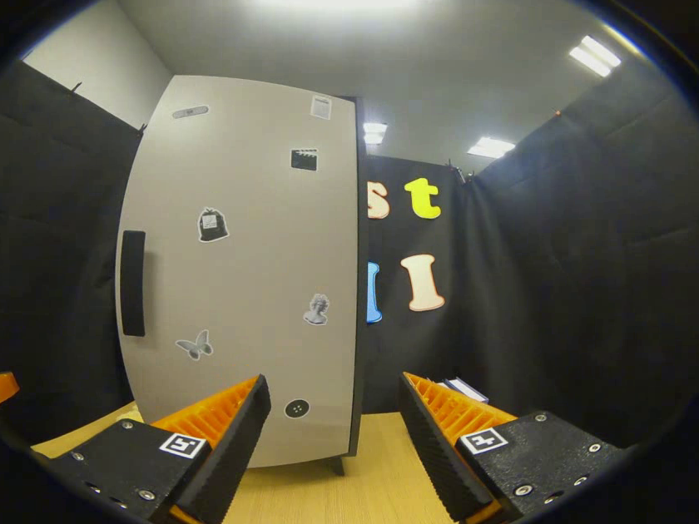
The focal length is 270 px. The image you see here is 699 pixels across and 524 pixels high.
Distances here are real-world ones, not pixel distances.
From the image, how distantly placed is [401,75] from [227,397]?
263.9cm

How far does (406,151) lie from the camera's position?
3071 mm

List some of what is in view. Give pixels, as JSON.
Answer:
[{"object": "cabinet door", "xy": [245, 286]}]

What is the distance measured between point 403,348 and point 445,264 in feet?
1.60

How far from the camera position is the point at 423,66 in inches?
63.81

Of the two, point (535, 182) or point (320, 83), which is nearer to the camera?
point (535, 182)

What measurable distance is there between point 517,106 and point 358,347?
2938 millimetres

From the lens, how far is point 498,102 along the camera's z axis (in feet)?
6.14

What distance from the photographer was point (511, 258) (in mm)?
991

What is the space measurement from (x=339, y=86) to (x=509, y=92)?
1.66m

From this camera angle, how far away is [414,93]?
2.01 metres

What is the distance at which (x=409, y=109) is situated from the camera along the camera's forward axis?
2.26 meters

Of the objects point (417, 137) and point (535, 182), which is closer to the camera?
point (535, 182)

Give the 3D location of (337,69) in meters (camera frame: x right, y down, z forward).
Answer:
(-0.065, -1.945, 1.779)

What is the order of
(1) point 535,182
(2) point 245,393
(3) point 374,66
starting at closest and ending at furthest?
(2) point 245,393 → (1) point 535,182 → (3) point 374,66

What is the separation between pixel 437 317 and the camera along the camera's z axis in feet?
3.65

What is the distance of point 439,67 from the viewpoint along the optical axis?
1.60 meters

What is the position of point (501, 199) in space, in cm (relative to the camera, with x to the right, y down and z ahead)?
(70.9, -32.3, 105.6)
